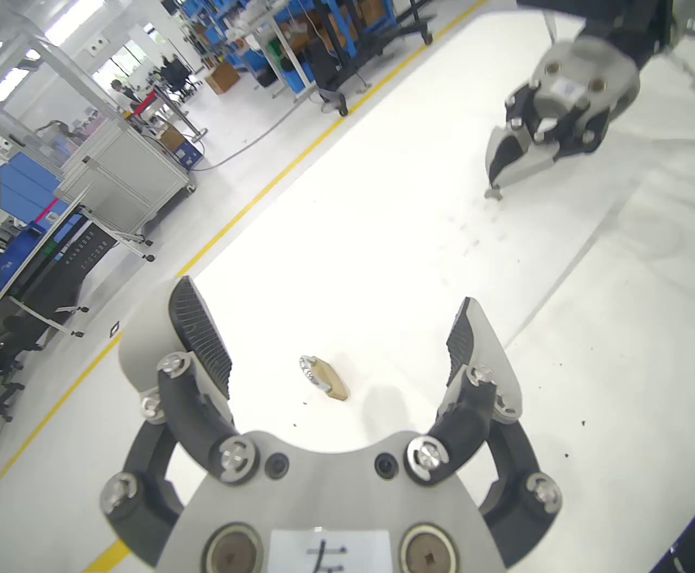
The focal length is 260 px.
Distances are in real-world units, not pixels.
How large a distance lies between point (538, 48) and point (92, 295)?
3.939 meters

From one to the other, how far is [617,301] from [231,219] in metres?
2.282

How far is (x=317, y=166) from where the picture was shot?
1.583 feet

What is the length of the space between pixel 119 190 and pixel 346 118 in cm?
232.1

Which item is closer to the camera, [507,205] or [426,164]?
[507,205]

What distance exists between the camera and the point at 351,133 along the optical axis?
487 millimetres

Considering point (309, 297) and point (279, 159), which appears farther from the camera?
point (279, 159)

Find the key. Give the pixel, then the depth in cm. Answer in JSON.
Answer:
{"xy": [493, 192], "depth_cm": 28.6}

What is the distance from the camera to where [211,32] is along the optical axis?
483.7cm

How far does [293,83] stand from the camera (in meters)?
2.777

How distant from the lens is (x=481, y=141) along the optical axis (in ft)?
1.106

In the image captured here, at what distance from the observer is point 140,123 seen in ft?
8.191

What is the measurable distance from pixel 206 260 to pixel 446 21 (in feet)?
9.605

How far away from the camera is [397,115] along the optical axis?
1.475 ft

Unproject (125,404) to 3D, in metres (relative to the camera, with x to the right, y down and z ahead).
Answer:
(-1.409, 0.783, 1.645)

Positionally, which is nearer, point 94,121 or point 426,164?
point 426,164

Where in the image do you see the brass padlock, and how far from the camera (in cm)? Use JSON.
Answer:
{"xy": [324, 377], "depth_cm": 23.9}

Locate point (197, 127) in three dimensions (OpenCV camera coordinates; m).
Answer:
(-2.257, -2.572, 4.056)

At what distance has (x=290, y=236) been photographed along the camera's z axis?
416 millimetres
